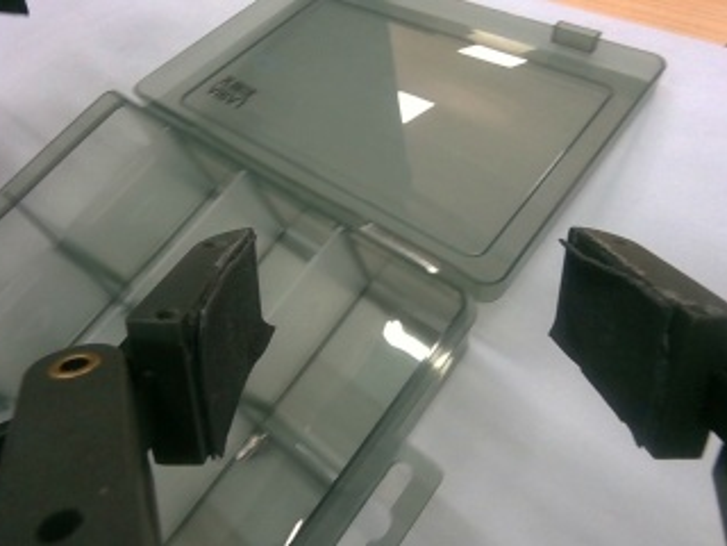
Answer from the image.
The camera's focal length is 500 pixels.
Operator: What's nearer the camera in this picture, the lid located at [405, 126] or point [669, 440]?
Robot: Point [669, 440].
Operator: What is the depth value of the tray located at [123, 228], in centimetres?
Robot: Roughly 21 cm from the viewpoint.
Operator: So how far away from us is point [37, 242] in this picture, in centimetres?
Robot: Roughly 23 cm from the viewpoint.
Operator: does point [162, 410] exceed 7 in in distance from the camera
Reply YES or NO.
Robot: NO.
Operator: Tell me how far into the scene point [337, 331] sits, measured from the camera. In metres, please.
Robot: It's 0.19 m away.
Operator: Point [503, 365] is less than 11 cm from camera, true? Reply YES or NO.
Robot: NO.
